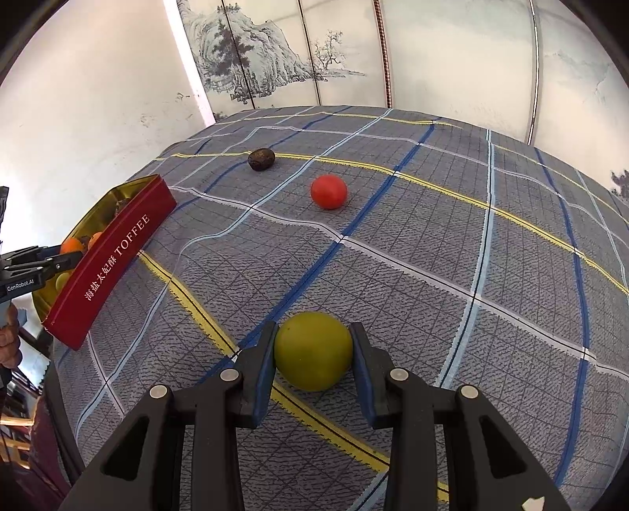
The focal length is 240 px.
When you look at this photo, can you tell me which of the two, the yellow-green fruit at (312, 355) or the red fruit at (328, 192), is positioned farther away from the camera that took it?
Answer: the red fruit
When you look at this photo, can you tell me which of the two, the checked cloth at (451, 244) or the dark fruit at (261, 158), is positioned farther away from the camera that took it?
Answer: the dark fruit
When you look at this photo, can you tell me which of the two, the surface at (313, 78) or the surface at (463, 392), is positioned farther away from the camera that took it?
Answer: the surface at (313, 78)
